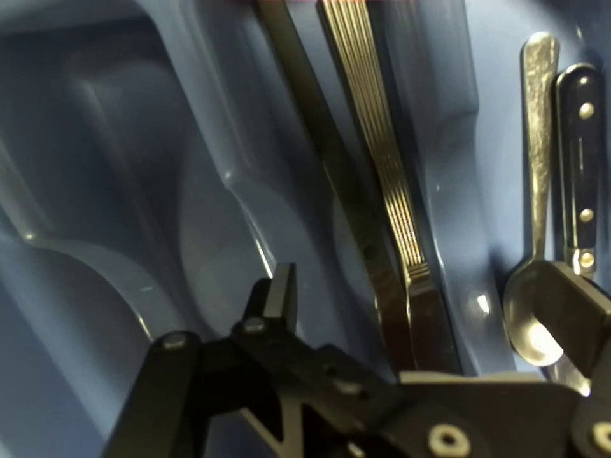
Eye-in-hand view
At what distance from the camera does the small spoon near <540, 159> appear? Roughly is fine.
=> 168 mm
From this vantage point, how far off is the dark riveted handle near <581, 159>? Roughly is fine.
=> 160 mm
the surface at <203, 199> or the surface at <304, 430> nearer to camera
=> the surface at <304, 430>
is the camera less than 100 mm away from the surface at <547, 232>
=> nope
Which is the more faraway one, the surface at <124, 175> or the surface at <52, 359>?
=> the surface at <52, 359>
